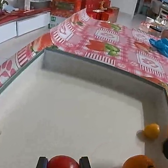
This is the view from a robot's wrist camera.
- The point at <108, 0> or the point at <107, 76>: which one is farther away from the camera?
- the point at <108, 0>
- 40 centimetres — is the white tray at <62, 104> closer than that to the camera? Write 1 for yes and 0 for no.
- 1
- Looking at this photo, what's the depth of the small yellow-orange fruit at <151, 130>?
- 19.0 centimetres
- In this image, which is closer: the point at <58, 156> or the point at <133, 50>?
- the point at <58, 156>
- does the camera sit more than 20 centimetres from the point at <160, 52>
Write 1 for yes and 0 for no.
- 1
